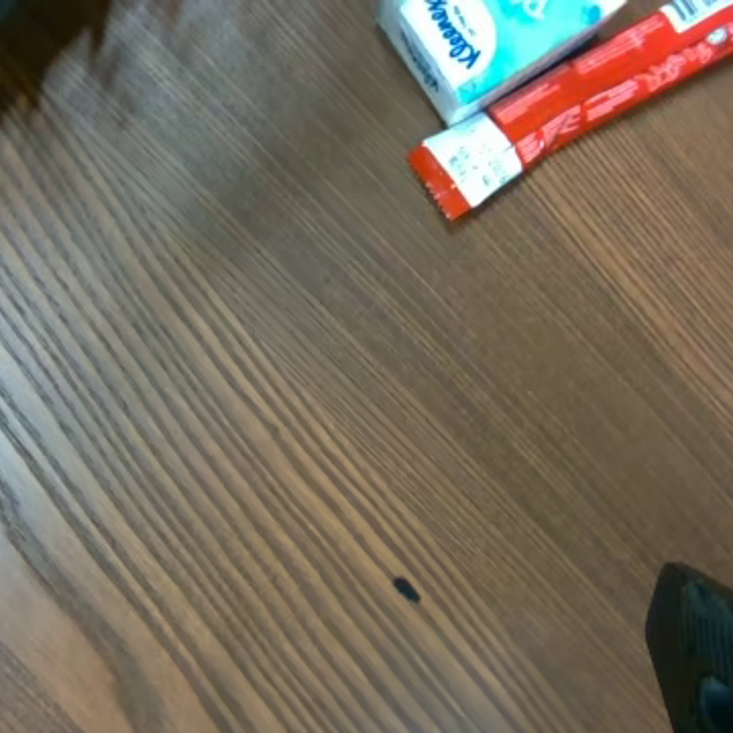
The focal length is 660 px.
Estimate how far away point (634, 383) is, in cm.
26.3
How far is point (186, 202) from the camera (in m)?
0.256
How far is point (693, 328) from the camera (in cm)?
26.4
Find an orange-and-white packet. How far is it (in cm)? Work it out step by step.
Pixel: (475, 155)
Opposite edges: (582, 55), (617, 114)
Apparent span = sqrt((617 - 582)**2 + (114 - 55)**2) = 69 px
Physical span ~ 2.7 cm
Depth = focal length * physical span / apparent span = 660 * 2.7 / 69 = 25.8 cm
